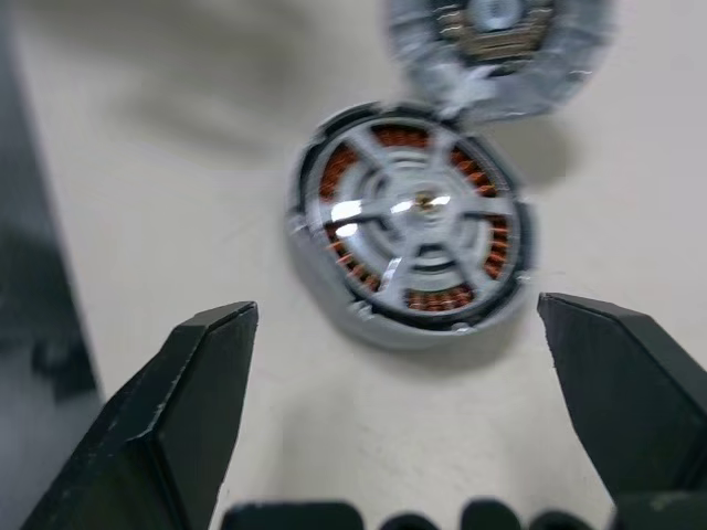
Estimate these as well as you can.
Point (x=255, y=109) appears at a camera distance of 18 centimetres.
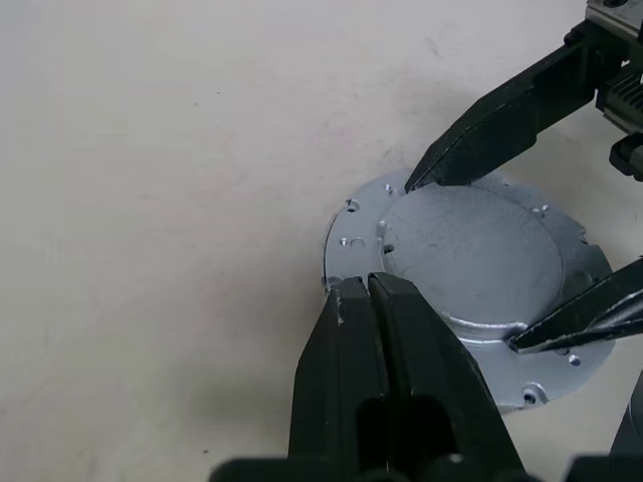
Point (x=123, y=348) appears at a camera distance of 13 centimetres.
